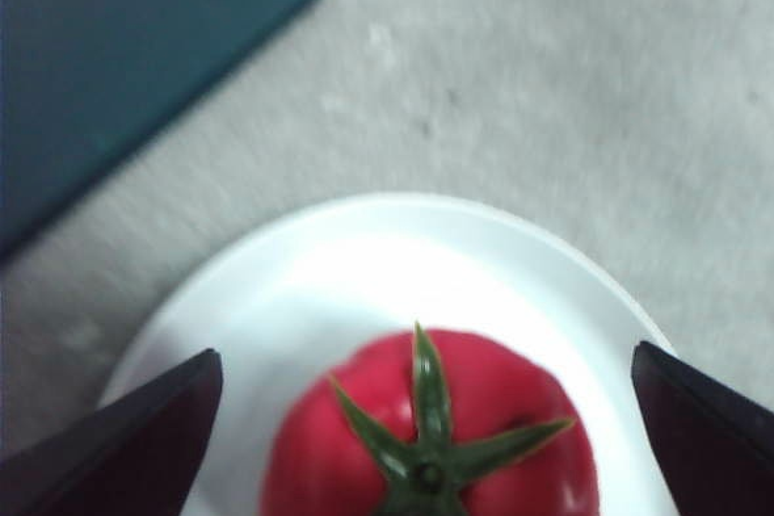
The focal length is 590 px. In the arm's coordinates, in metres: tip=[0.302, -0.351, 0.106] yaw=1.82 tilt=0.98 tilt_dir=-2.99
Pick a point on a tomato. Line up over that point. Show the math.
Tomato: at (459, 437)
Spot straight below the gripper: (426, 380)
Gap right in the image ≈ 0.007 m
Gap up in the image ≈ -0.011 m
Image right, in the arm's axes = (cos(yaw), sin(yaw)) = (cos(1.82), sin(1.82)) = (-0.247, 0.969)
Image up, in the arm's axes = (-sin(yaw), cos(yaw)) = (-0.969, -0.247)
Move = gap right · image right + gap up · image up = 0.007 · (-0.247, 0.969) + (-0.011) · (-0.969, -0.247) = (0.009, 0.009) m
Target = tip + move = (0.302, -0.351) + (0.009, 0.009) = (0.311, -0.342) m
Distance to move = √(0.009² + 0.009²) = 0.013 m
Lined up to begin with (within 0.02 m)? 0.013 < 0.02, so yes
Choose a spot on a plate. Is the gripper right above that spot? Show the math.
Plate: at (343, 273)
Spot straight below the gripper: (426, 380)
Gap right in the image ≈ -0.021 m
Gap up in the image ≈ 0.058 m
Image right, in the arm's axes = (cos(yaw), sin(yaw)) = (cos(1.82), sin(1.82)) = (-0.247, 0.969)
Image up, in the arm's axes = (-sin(yaw), cos(yaw)) = (-0.969, -0.247)
Move = gap right · image right + gap up · image up = -0.021 · (-0.247, 0.969) + 0.058 · (-0.969, -0.247) = (-0.051, -0.035) m
Target = tip + move = (0.302, -0.351) + (-0.051, -0.035) = (0.251, -0.386) m
Distance to move = √((-0.051)² + (-0.035)²) = 0.062 m
Lined up (within 0.02 m)? 0.062 ≥ 0.02, so no
